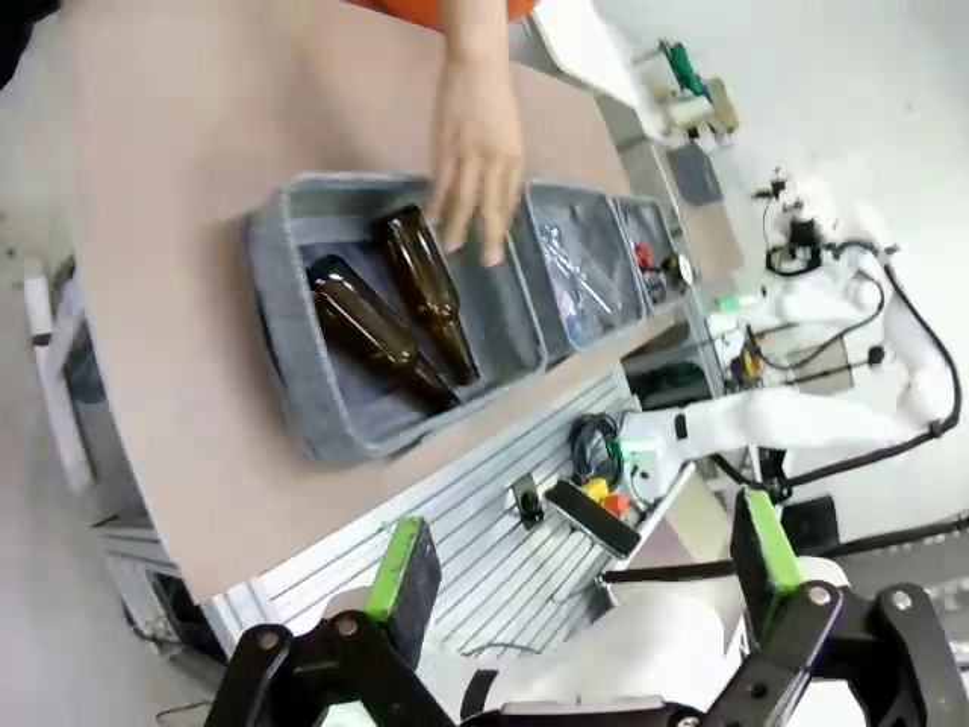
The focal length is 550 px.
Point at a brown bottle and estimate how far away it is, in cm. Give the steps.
Position in the image: (355, 317)
Opposite edges: (357, 361), (400, 320)
Size in the image = √((400 - 357)² + (361 - 320)²) = 59 px
Actual size ≈ 5.3 cm
Depth = focal length · actual size / size in the image = 550 · 5.3 / 59 = 49.4 cm
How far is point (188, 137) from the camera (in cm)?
40.3
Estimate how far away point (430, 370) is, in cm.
51.8
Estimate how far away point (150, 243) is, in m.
0.36
